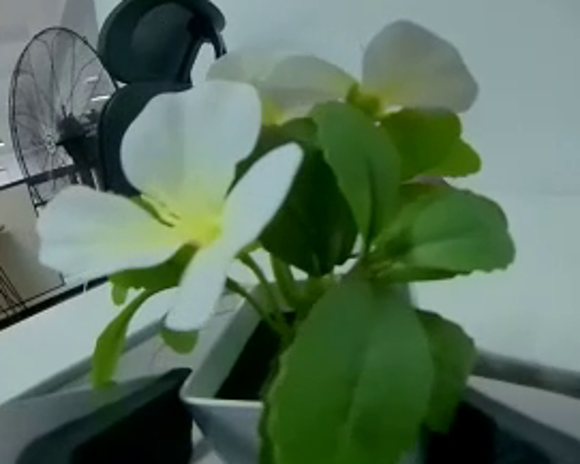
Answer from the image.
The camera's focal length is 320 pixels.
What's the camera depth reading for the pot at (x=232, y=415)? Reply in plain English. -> Depth: 8.5 cm.
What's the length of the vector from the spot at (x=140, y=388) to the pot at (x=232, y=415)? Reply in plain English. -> The distance is about 2.9 cm.
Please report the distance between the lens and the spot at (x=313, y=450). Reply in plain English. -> About 6.0 cm.
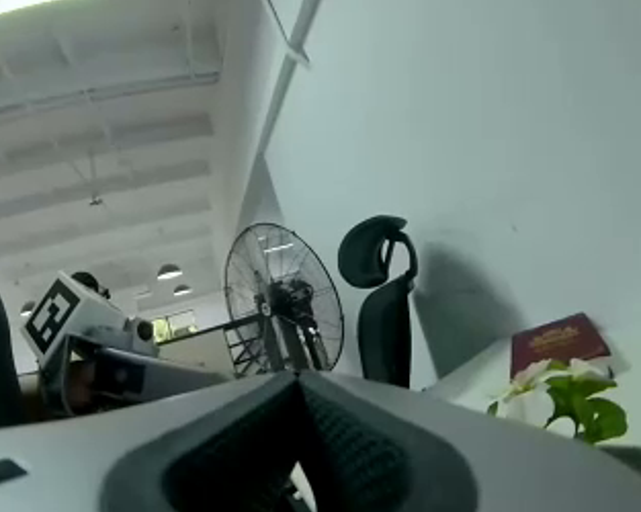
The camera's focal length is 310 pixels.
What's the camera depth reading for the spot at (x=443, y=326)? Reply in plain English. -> Depth: 94.7 cm.
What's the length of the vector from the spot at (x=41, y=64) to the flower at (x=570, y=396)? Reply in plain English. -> The distance is about 347.2 cm.
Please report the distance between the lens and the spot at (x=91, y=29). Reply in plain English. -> About 169.5 cm.
